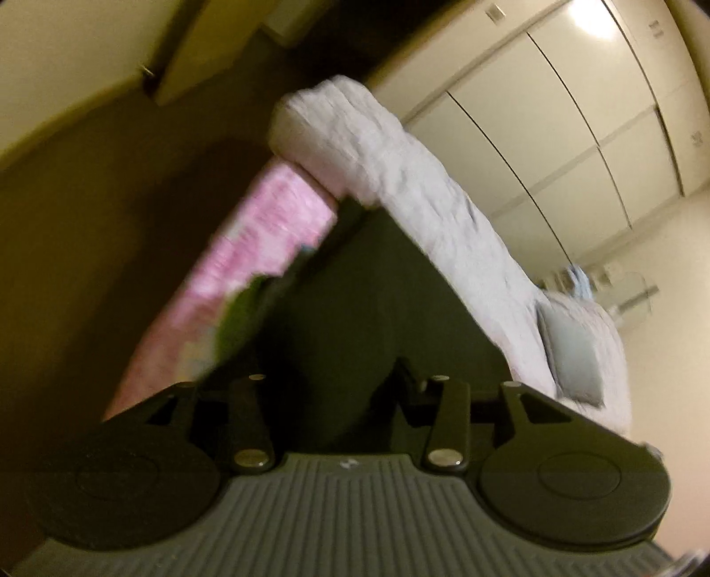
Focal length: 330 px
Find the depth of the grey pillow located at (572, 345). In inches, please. 43.2 in
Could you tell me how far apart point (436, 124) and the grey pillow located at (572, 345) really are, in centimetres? 146.2 cm
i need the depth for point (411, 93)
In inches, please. 66.9 in
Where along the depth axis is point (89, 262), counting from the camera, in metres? 0.688 m
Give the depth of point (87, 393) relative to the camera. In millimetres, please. 569 mm
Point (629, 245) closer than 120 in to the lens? Yes
